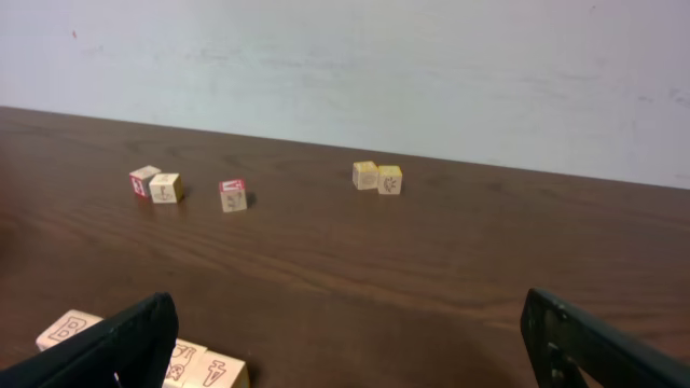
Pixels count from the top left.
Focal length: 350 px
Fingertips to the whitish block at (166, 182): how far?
~40.6 centimetres
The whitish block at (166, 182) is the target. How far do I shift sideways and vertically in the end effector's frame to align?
Left by 22.0 centimetres, down by 9.8 centimetres
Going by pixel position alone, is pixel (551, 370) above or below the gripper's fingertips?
Below
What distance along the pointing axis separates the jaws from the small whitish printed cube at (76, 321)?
~11.9 centimetres
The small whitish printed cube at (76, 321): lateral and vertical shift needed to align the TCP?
Left by 19.6 centimetres, down by 12.1 centimetres
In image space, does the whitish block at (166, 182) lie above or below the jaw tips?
Above
